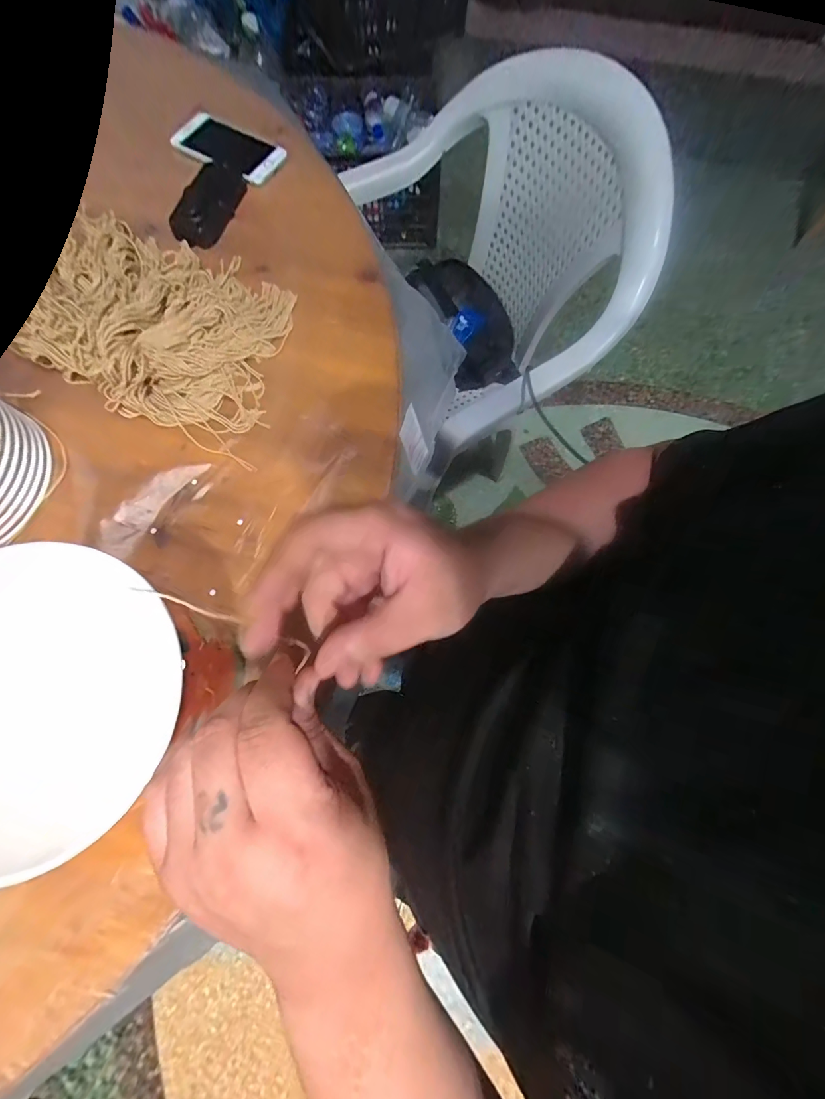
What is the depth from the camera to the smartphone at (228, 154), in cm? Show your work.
Edge pixels: (179, 128), (276, 172)
Actual size across the view ≈ 12.6 cm
Size in pixels = √((276 - 179)² + (172 - 128)²) = 107 px
Focal length ≈ 400 px
Distance from the camera = focal length × actual size / size in pixels = 400 × 12.6 / 107 = 47.1 cm
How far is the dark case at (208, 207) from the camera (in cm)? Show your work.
Edge pixels: (230, 169), (188, 246)
Actual size across the view ≈ 9.6 cm
Size in pixels = √((230 - 188)² + (246 - 169)²) = 88 px
Distance from the camera = focal length × actual size / size in pixels = 400 × 9.6 / 88 = 43.6 cm
